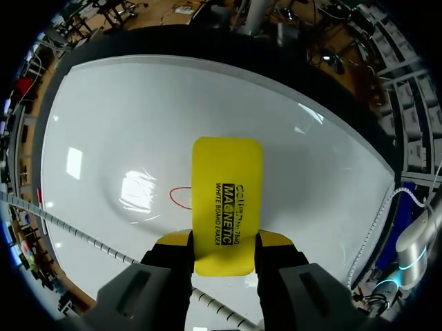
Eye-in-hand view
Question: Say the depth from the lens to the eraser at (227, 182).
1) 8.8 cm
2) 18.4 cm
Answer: 1

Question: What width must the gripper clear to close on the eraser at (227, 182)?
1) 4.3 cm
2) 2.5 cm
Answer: 1

